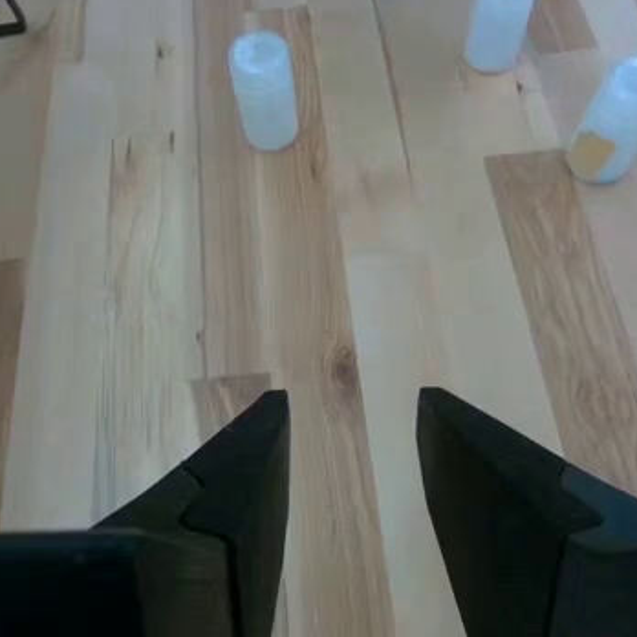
- the small white bottle seen at [259, 53] overall length: 2.5 inches
- the small white bottle seen at [259, 53] aperture needed: 1.3 inches
- the small white bottle seen at [259, 53] camera range: 12.0 inches
